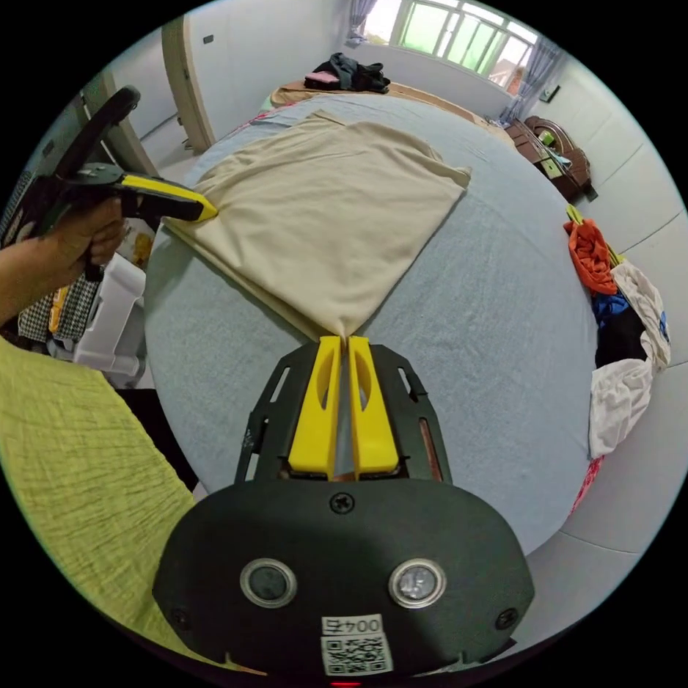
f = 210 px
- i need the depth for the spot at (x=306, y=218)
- I'd say 30.0 cm.
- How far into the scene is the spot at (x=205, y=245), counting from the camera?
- I'd say 27.6 cm.
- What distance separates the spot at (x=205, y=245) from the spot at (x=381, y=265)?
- It comes to 29.5 cm.
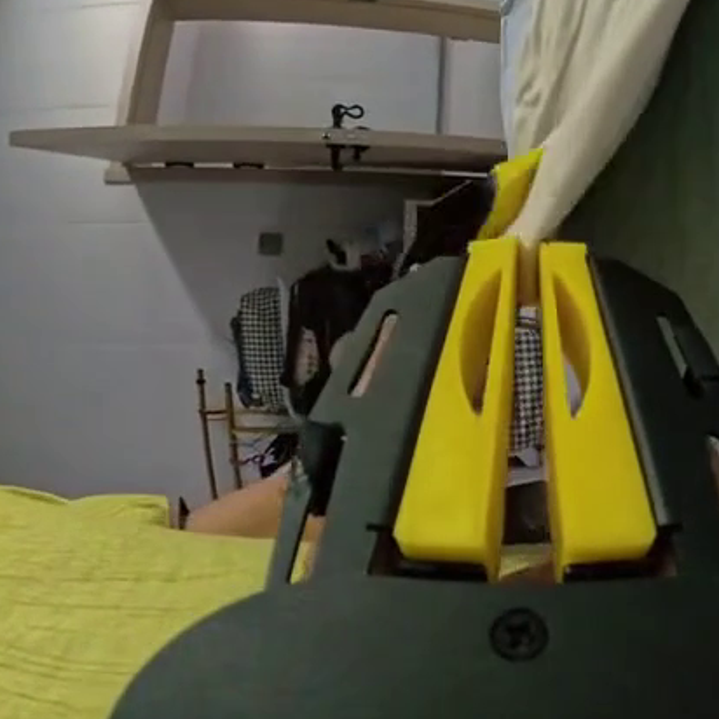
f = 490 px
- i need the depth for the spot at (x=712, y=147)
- I'd say 25.4 cm.
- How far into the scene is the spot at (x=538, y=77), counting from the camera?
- I'd say 51.7 cm.
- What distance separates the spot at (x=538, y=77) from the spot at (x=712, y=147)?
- It comes to 33.7 cm.
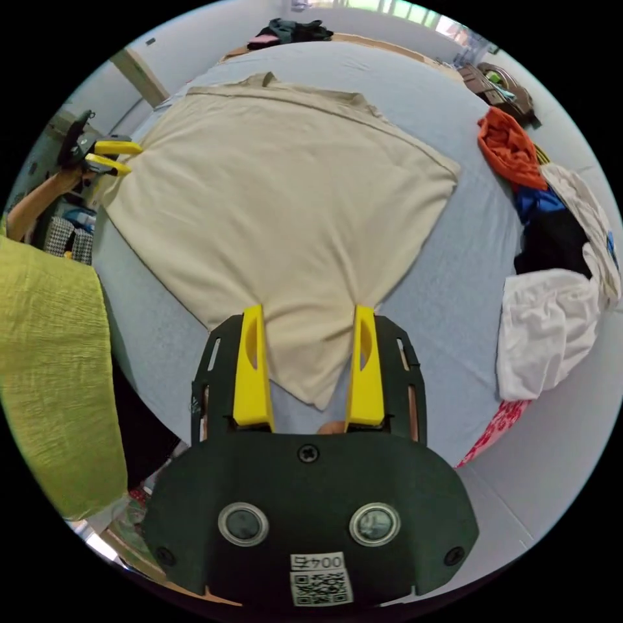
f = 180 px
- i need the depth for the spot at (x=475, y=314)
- I'd say 26.1 cm.
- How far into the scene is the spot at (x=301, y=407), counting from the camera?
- I'd say 27.4 cm.
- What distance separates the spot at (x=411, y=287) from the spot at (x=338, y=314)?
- It comes to 12.8 cm.
